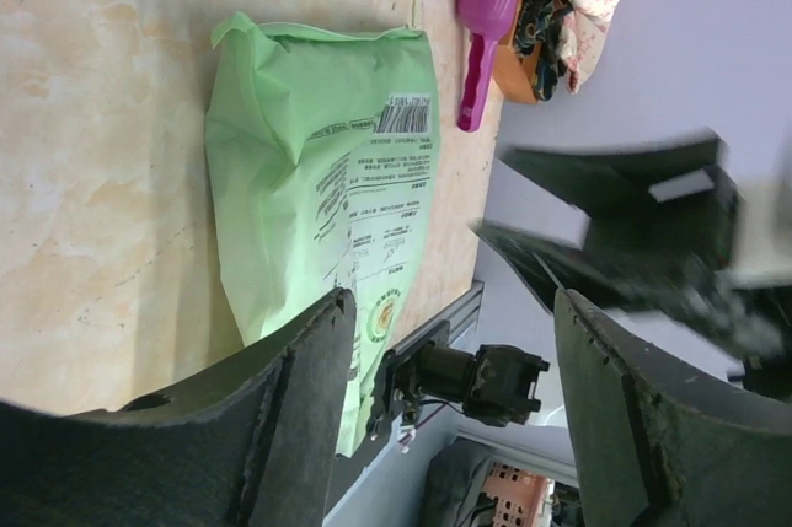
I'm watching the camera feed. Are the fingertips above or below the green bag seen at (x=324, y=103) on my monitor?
below
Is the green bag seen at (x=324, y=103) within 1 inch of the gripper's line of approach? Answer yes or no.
no
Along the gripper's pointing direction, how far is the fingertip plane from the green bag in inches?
about 5.1 inches
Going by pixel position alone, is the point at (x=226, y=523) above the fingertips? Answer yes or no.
no
